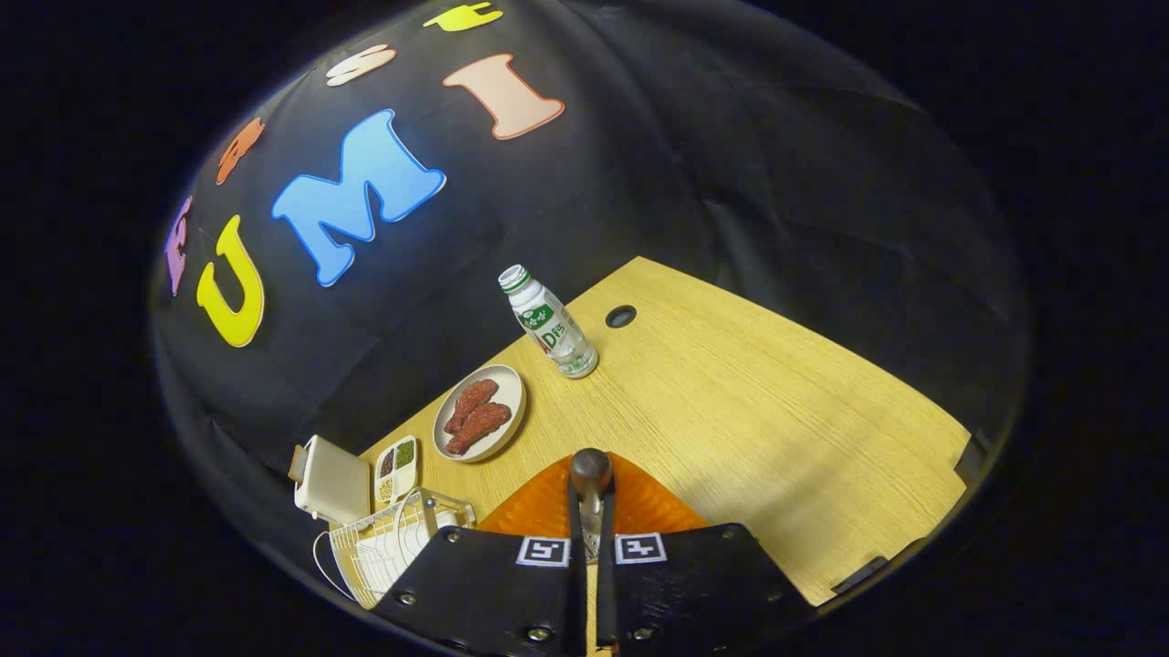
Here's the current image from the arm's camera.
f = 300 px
<question>Could you tell me whether the white bottle would fit into a gap 30 millimeters wide?</question>
<answer>no</answer>
<question>How far off is the small divided tray at (396, 466) from the orange ribbed plate at (539, 505)? Answer in a sentence.</question>
<answer>That's roughly 543 millimeters.</answer>
<question>what's the real distance the wooden table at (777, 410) to the white bottle at (551, 324)
Tell me briefly.</question>
<answer>Around 285 millimeters, point to point.</answer>
<question>Which one's further back, the white bottle or the wooden table? Answer in a sentence.</question>
<answer>The farther one is the white bottle.</answer>
<question>Camera distance of the orange ribbed plate? Tell me briefly.</question>
<answer>93 millimeters, roughly.</answer>
